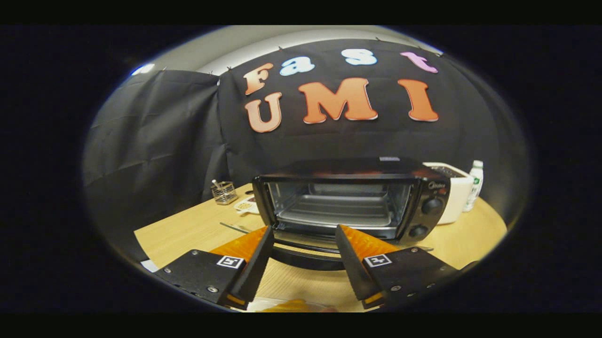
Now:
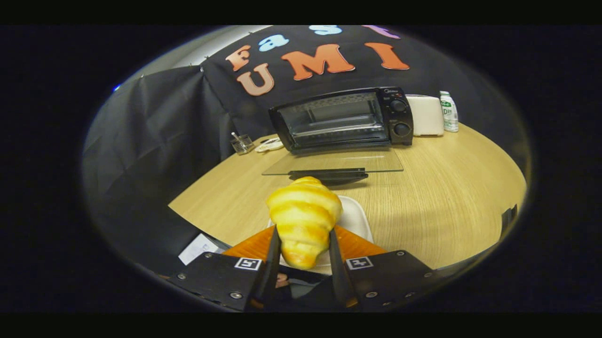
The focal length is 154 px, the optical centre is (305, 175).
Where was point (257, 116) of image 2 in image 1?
[252, 155]
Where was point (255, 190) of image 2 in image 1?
hidden
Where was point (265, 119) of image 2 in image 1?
[259, 166]
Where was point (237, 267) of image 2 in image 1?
on the gripper
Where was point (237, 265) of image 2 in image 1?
on the gripper
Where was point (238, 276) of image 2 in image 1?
on the gripper
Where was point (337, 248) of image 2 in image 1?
on the gripper
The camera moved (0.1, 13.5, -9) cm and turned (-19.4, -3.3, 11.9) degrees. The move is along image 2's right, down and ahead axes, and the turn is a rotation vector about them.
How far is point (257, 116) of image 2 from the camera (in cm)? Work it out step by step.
Same point in image 1: (252, 155)
Lens distortion: too large to triangulate
Estimated depth: about 110.7 cm
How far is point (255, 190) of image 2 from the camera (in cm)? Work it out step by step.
Same point in image 1: hidden, so can't triangulate
Estimated depth: about 37.5 cm
